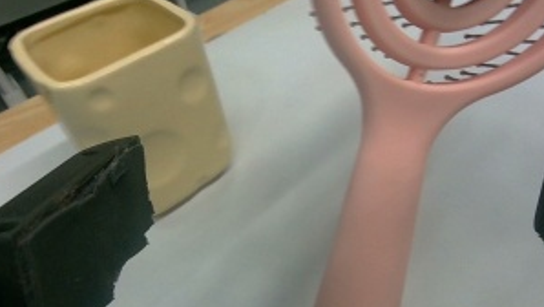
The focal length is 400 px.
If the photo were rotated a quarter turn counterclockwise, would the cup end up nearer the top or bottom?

bottom

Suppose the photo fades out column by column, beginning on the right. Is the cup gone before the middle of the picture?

no

